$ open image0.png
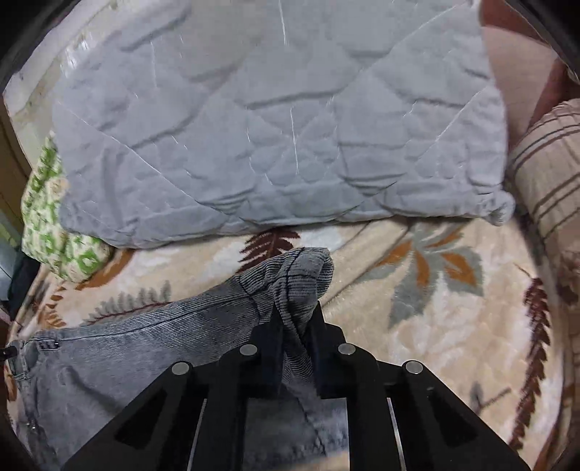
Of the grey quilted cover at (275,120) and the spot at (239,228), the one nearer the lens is the grey quilted cover at (275,120).
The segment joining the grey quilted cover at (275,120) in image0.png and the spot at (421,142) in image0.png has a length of 13 cm.
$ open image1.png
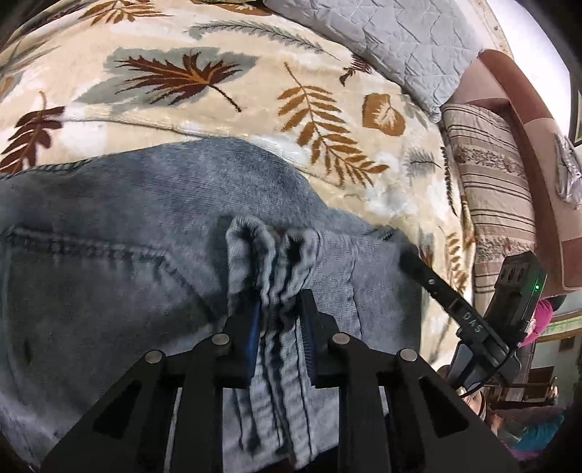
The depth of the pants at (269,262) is 12 cm.
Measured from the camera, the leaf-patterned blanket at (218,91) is 17 cm away.
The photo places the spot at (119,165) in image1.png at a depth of 10 cm.
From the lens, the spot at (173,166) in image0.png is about 18 cm away.
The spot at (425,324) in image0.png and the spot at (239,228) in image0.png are 22 cm apart.
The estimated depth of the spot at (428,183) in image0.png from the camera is 18 cm.
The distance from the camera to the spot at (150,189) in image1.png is 10 cm.
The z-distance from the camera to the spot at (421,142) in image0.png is 16 cm.
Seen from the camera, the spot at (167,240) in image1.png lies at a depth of 11 cm.
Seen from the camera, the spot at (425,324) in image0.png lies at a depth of 18 cm.
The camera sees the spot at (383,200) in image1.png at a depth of 24 cm.
